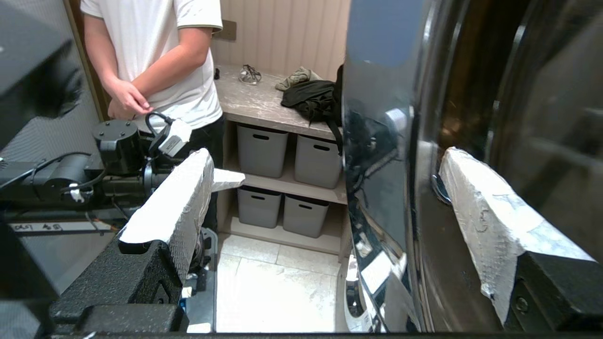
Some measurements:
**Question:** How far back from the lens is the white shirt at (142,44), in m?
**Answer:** 0.935 m

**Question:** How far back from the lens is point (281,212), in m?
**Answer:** 1.873 m

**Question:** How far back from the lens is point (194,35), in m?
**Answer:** 0.891 m

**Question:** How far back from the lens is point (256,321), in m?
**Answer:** 1.496 m

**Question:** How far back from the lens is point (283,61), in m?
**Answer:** 1.535 m

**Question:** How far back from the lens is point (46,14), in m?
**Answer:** 0.957 m

